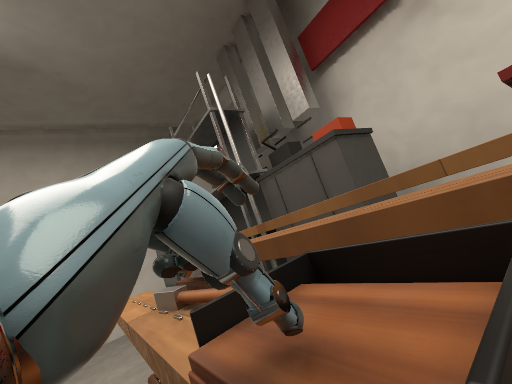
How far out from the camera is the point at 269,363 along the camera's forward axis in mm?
142

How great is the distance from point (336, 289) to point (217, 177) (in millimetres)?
153

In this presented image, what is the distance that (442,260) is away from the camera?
190 mm

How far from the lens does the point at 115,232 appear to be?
6.5cm

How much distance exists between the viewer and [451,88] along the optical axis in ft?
7.834

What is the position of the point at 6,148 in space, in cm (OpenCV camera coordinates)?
(-446.8, -77.9, 431.3)

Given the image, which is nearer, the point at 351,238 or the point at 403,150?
the point at 351,238

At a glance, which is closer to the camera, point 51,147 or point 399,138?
point 399,138

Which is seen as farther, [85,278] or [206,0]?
[206,0]

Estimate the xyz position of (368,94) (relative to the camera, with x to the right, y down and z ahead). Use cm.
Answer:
(140.6, -121.8, 301.0)

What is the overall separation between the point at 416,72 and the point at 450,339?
3258 millimetres

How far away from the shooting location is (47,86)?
12.440 ft

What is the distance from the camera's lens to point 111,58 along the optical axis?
3.696m

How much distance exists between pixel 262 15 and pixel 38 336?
4.177 m

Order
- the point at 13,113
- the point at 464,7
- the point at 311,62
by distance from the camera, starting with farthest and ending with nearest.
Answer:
1. the point at 13,113
2. the point at 311,62
3. the point at 464,7

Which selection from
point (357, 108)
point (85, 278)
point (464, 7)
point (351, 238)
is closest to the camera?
point (85, 278)

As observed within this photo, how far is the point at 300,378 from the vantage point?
0.395 feet

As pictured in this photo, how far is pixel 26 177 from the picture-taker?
4.340 meters

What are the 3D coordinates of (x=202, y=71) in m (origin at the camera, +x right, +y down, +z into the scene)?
(-1.032, -2.325, 4.647)

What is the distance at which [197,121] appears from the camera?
21.059ft

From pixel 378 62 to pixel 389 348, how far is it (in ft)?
11.368

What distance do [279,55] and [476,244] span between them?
364.3 cm

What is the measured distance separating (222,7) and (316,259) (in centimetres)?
427.7
